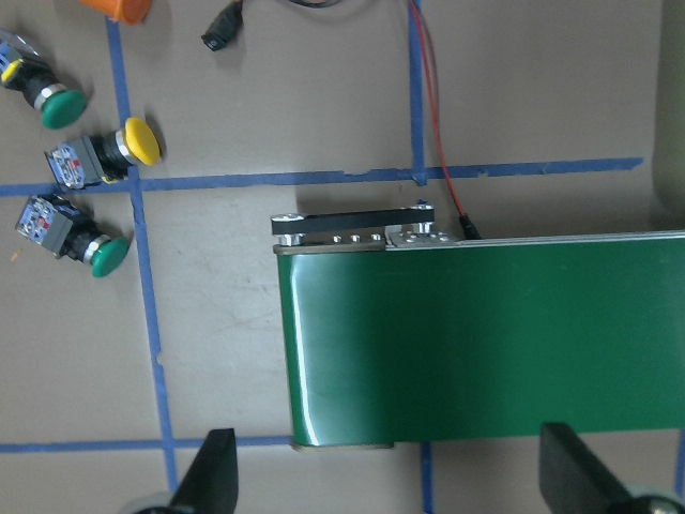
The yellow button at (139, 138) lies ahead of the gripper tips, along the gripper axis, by twenty-four centimetres.
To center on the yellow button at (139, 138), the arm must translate left.
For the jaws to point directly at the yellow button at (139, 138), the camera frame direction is up.
